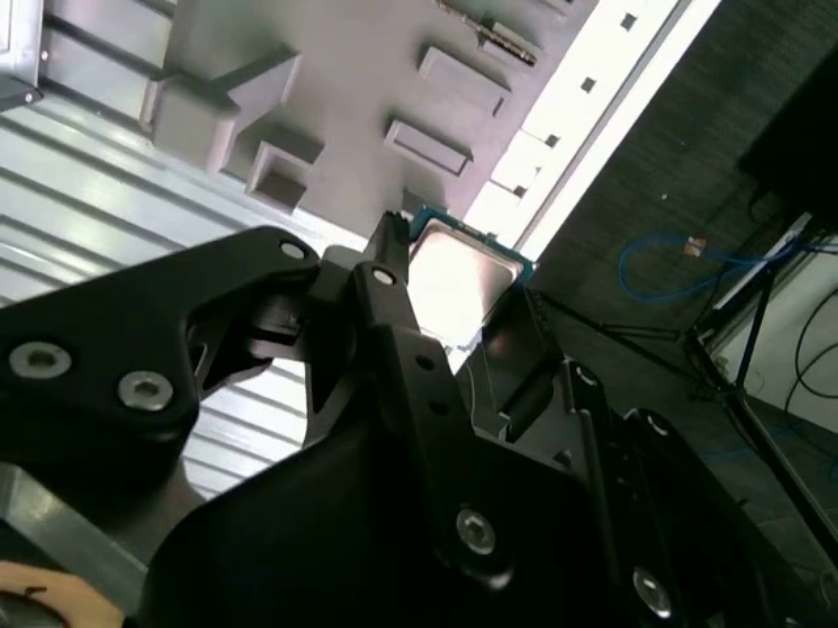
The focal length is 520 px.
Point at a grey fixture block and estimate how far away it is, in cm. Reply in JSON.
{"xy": [440, 68], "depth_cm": 30.7}
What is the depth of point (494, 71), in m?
0.315
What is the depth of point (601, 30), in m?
0.308
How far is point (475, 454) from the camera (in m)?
0.075
